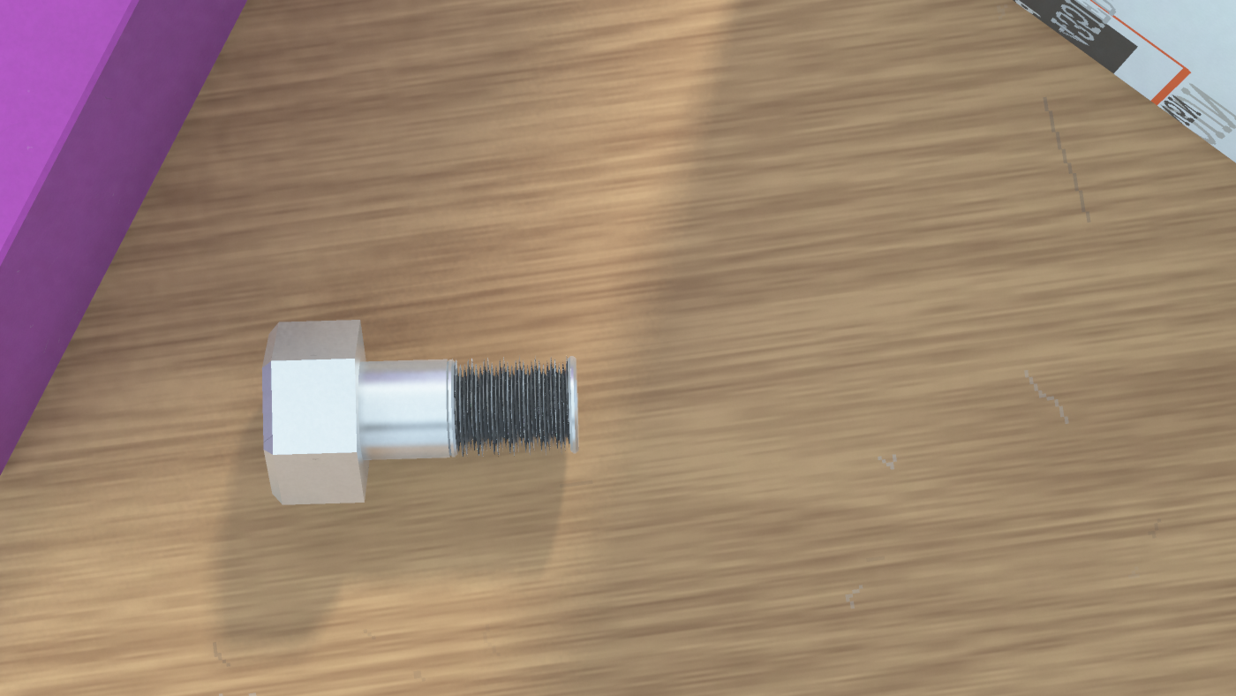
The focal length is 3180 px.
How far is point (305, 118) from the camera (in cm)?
51.6
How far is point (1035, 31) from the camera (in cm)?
51.8
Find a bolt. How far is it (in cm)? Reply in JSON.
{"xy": [392, 410], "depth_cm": 49.2}
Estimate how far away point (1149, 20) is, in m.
0.475
